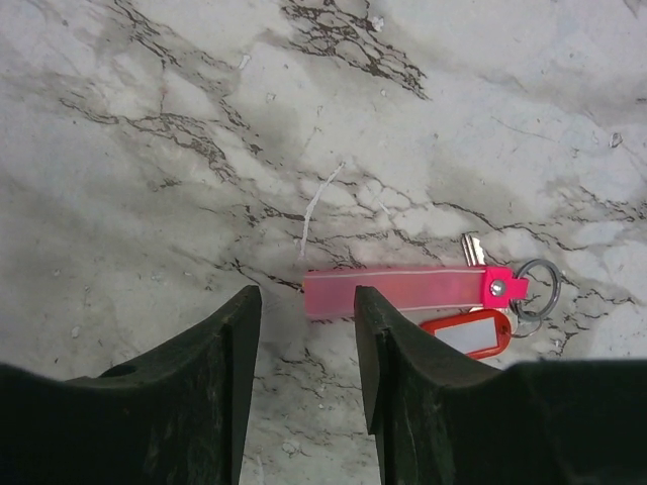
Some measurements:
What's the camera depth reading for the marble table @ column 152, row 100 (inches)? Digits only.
6.0

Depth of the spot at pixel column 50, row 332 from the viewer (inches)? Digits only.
5.9

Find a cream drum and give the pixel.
not in frame

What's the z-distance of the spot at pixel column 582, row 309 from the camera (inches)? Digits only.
7.8

